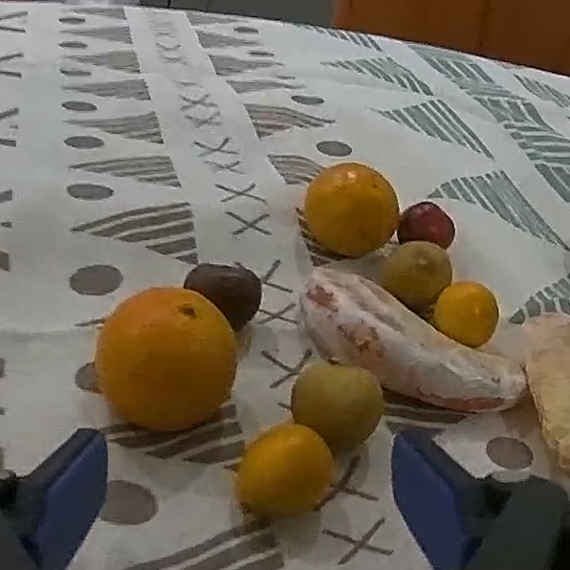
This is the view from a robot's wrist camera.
Prompt: What is the 3D position of the peeled orange segment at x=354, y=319 relative to the camera, given as x, y, z in inches with axes x forward, y right, z down?
Response: (9.3, 1.3, 0.6)

